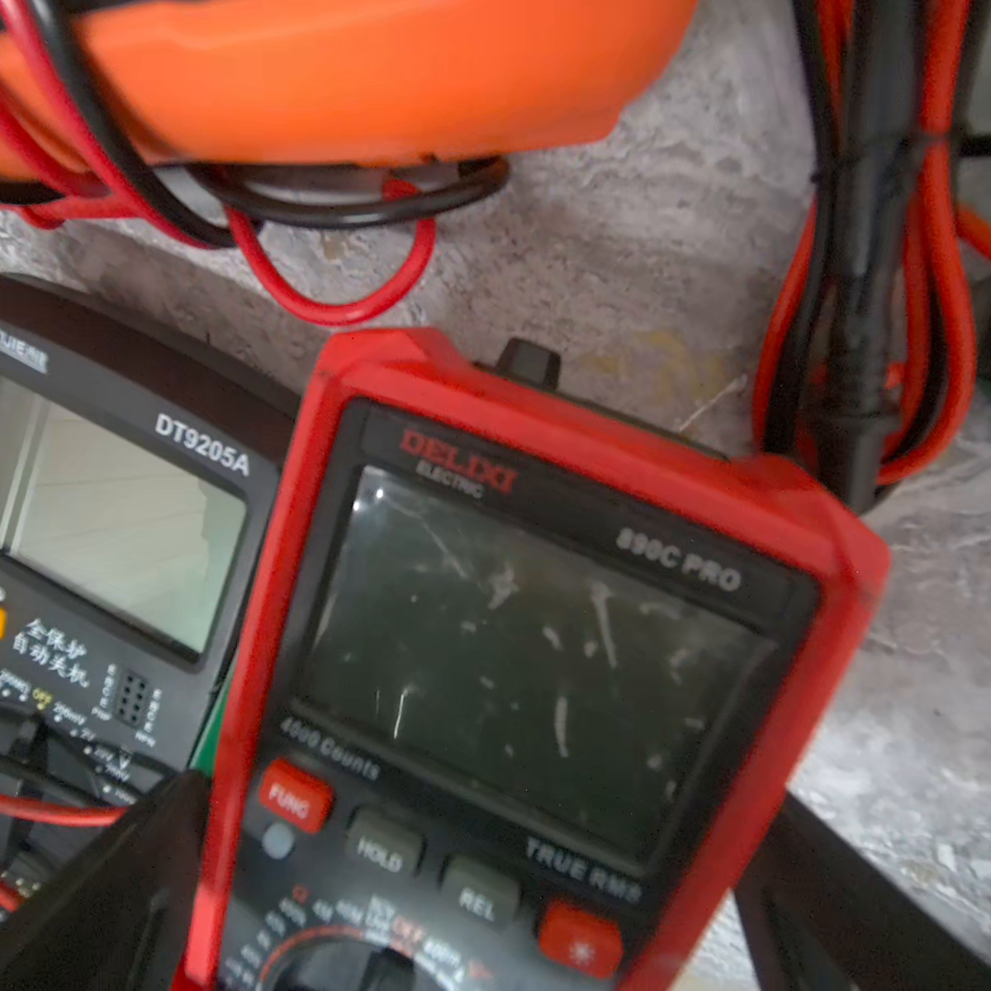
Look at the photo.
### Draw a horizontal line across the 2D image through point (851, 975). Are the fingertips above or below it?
above

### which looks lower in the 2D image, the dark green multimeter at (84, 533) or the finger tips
the finger tips

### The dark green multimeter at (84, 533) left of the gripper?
yes

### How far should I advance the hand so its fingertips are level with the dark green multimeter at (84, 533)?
about 1.3 in

